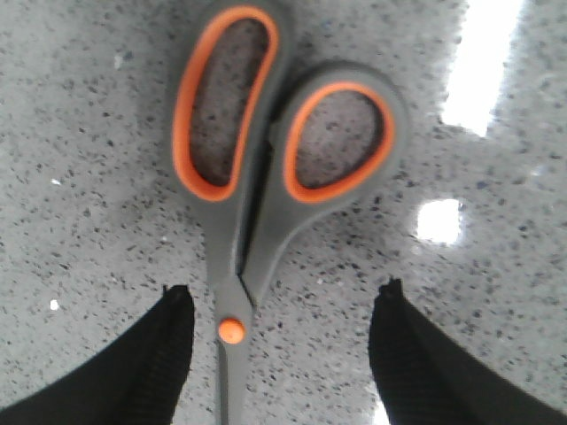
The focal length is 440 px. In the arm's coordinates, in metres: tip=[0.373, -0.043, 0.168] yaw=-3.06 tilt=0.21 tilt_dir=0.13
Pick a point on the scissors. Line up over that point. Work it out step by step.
Scissors: at (249, 216)
Spot straight below the gripper: (310, 234)
Offset right in the picture ≈ -0.021 m
Offset up in the picture ≈ 0.009 m
Picture right, in the arm's axes = (cos(yaw), sin(yaw)) = (cos(-3.06), sin(-3.06)) = (-0.997, -0.082)
Picture up, in the arm's axes = (-sin(yaw), cos(yaw)) = (0.082, -0.997)
Move = offset right · picture right + offset up · picture up = -0.021 · (-0.997, -0.082) + 0.009 · (0.082, -0.997) = (0.022, -0.007) m
New position = tip + move = (0.373, -0.043) + (0.022, -0.007) = (0.395, -0.050) m
Length of the move = √(0.022² + (-0.007)²) = 0.023 m
Lined up before moving (within 0.02 m)? 0.023 ≥ 0.02, so no
